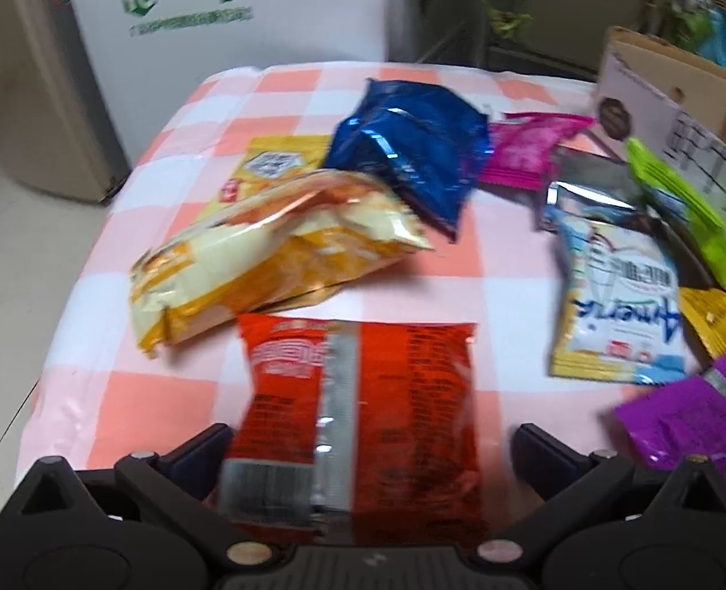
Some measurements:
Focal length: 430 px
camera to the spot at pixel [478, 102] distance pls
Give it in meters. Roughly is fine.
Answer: Depth: 0.32 meters.
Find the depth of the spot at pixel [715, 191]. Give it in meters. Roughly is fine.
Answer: Depth: 0.17 meters.
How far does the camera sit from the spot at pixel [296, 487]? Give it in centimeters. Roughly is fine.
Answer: About 11 centimeters from the camera.
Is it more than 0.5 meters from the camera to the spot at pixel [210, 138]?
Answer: No.
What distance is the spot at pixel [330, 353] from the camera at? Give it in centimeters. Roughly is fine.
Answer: 14 centimeters, roughly.
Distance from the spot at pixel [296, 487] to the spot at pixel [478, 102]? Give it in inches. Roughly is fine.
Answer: Best guess: 13 inches.
